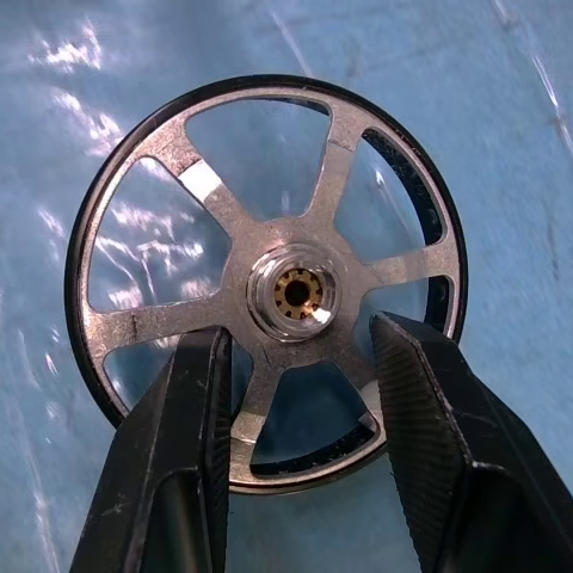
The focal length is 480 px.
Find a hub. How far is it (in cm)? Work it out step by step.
Pixel: (294, 289)
Endpoints: (293, 244), (293, 340)
Apparent size = 340 - 244 = 96 px
Physical size: about 1.9 cm
Depth = focal length * physical size / apparent size = 480 * 1.9 / 96 = 9.5 cm
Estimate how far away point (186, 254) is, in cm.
12.6
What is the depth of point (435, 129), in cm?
14.1
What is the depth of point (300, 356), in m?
0.095
